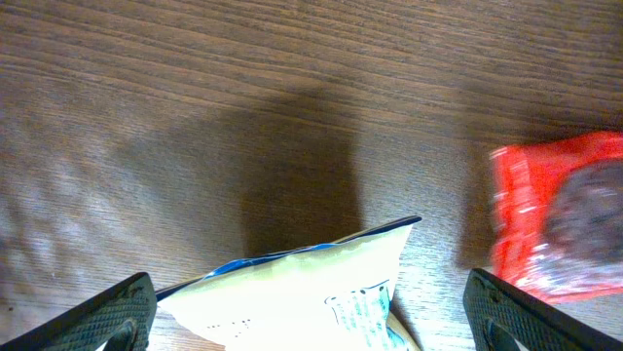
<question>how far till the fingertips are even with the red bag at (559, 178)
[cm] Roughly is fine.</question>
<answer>9 centimetres</answer>
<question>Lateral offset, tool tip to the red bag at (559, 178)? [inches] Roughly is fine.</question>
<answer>right by 5 inches</answer>
